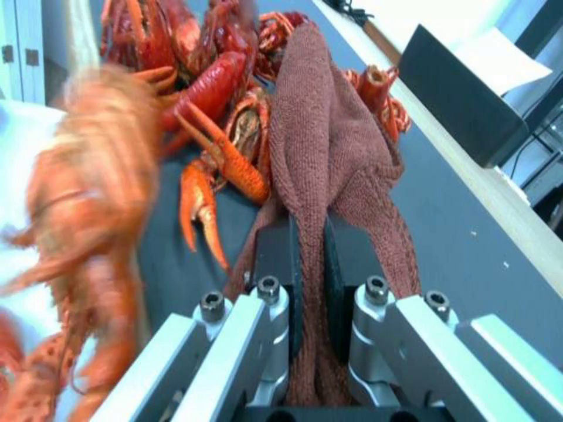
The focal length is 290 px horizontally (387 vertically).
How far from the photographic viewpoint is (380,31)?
687mm

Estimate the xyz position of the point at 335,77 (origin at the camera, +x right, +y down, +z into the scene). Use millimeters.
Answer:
(31, -59, 165)

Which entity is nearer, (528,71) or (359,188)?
(359,188)

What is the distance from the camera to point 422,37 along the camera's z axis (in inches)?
21.59

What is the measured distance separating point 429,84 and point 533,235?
26.0 cm

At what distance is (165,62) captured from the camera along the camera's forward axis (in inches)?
6.64

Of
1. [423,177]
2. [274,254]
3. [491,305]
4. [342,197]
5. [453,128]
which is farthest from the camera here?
[453,128]

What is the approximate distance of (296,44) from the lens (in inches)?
6.28

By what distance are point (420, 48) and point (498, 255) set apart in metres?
0.388

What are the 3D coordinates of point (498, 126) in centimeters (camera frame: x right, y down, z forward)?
(36.1, -10.8, 47.2)

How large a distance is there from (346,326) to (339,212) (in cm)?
5.5

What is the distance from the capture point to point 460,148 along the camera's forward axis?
50.2 cm

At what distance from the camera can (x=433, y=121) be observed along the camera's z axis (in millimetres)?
522

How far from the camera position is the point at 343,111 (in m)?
0.164

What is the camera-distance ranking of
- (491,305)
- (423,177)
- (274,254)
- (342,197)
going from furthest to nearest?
(423,177) > (491,305) > (342,197) > (274,254)

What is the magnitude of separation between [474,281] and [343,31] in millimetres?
467

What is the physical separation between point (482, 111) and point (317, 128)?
0.489m

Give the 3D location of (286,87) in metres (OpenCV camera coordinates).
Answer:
(0.003, -0.047, 0.144)

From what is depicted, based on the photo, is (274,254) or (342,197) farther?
(342,197)

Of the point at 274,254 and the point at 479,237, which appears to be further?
the point at 479,237

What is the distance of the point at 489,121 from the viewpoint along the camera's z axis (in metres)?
0.479

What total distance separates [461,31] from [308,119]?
27.42 inches

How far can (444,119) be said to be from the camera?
526 millimetres
